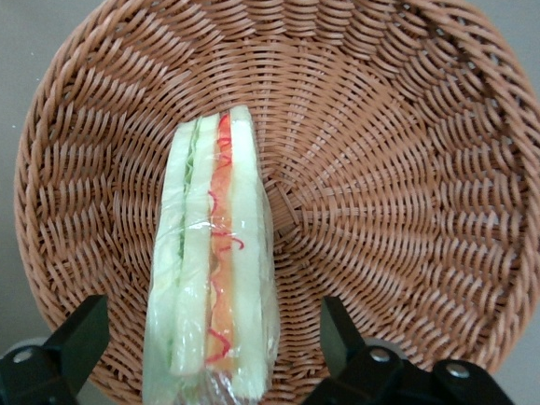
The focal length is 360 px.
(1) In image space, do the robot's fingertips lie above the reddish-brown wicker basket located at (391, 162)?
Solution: No.
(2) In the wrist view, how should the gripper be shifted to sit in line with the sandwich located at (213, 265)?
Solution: It needs 0.1 centimeters left and 1.9 centimeters up.
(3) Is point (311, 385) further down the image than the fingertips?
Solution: Yes.
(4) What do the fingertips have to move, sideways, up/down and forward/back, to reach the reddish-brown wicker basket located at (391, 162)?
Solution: Head 10.5 centimeters right, 5.6 centimeters up and 7.2 centimeters forward.
